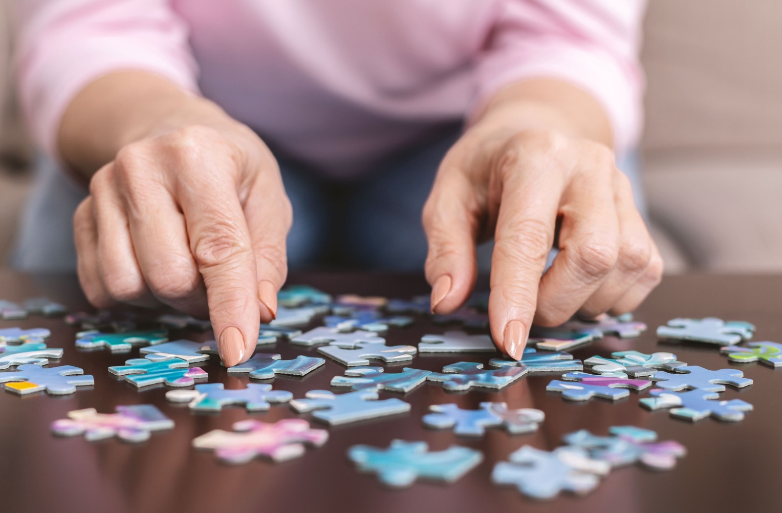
Query: Could you tell me how far apart the scattered puzzle piece at pixel [261, 440] and the blue puzzle piece at pixel [414, 461] really are? In inches, please. Roughly is fine.
Result: 2
